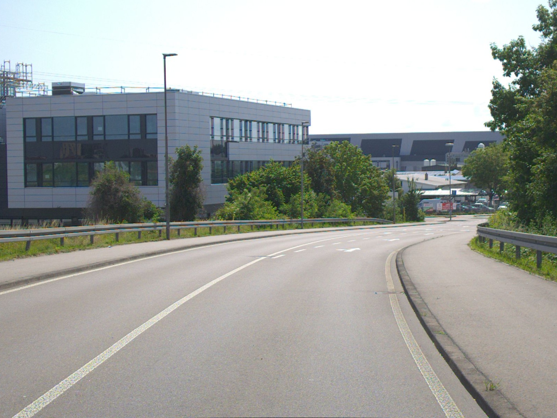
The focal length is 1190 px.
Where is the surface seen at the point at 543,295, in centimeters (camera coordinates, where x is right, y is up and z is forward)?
(391, -127, 1756)

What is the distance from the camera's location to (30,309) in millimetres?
16434

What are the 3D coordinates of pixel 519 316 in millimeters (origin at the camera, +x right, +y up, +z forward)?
(2953, -1308, 14616)

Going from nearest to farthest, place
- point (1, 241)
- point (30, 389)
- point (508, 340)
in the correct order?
point (30, 389) → point (508, 340) → point (1, 241)

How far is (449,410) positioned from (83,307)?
9.07 meters

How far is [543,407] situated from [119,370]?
3997 mm

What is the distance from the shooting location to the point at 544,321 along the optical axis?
46.1 feet

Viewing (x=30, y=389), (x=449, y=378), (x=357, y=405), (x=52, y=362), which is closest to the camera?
(x=357, y=405)

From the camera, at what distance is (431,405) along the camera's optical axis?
8815 millimetres

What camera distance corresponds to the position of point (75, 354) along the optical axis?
1170cm

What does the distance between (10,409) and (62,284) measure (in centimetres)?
1344

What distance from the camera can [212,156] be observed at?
71553 millimetres

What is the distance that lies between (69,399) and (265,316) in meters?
6.88

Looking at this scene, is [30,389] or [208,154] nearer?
[30,389]

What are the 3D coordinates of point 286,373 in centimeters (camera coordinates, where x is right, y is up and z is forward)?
(7, -143, 1046)

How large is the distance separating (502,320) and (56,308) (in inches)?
244

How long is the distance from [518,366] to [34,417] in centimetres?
427

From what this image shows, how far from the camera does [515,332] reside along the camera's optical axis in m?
13.0

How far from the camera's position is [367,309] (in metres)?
16.9

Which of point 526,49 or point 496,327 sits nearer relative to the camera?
point 496,327

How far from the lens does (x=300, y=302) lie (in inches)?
714

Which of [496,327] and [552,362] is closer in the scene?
[552,362]

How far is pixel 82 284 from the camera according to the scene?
21610 millimetres
